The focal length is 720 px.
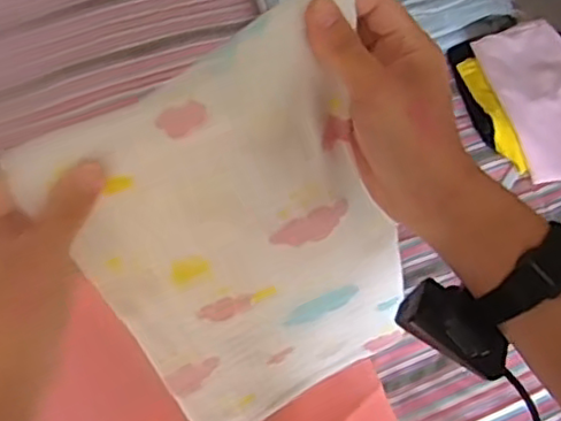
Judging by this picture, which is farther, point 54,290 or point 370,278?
point 370,278

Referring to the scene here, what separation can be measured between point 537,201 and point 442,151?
0.981m

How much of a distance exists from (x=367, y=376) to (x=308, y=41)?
2.165 feet

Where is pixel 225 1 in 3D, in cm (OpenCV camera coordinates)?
(-11.2, -42.7, 148.9)

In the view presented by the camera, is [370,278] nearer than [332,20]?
No

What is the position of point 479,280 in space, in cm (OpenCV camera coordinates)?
(11.2, 3.9, 40.6)

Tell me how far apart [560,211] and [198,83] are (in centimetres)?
104.2

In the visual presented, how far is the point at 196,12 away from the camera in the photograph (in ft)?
4.945

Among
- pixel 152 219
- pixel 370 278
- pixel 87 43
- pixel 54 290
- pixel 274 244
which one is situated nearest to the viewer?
pixel 54 290

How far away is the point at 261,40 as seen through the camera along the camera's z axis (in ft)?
1.254

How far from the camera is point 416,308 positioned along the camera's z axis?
1.409ft

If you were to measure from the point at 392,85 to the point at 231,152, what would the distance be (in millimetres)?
97

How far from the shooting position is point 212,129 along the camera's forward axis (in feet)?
1.280

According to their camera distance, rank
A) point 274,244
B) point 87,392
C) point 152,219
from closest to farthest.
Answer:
point 152,219 → point 274,244 → point 87,392

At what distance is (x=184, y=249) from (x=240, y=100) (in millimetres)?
109

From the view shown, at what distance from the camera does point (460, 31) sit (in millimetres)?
1454

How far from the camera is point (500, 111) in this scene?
1272mm

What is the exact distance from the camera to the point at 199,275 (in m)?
0.471

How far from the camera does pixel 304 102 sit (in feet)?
1.341

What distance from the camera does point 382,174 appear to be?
400 mm

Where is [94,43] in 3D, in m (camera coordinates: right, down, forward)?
(-0.388, -0.350, 1.526)

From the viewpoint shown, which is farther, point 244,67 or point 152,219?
point 152,219

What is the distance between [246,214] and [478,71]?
101.8 centimetres
